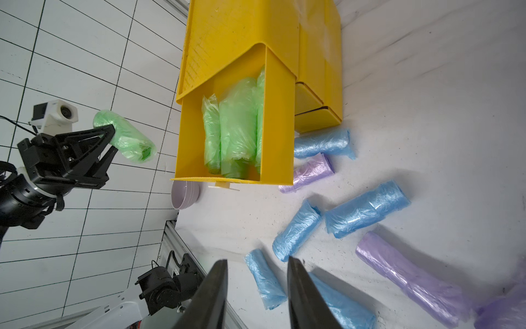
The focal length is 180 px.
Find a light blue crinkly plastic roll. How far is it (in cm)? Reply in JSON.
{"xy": [289, 240], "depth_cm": 32.7}
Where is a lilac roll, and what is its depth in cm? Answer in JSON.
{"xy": [439, 296], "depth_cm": 19.2}
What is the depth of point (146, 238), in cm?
71.7
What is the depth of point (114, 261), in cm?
65.4
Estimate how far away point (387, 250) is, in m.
0.236
